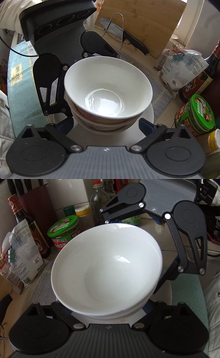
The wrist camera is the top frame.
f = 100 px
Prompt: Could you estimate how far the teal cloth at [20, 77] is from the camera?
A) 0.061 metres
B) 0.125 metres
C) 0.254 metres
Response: C)

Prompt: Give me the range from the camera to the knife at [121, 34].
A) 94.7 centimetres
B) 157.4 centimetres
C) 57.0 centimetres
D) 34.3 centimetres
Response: D)

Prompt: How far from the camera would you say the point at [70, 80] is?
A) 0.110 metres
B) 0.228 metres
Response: A)

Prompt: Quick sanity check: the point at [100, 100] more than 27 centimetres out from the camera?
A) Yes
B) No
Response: B)

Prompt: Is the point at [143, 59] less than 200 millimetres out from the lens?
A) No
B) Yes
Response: A)

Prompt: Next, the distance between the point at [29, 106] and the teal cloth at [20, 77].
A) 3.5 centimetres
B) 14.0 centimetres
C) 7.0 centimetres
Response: B)

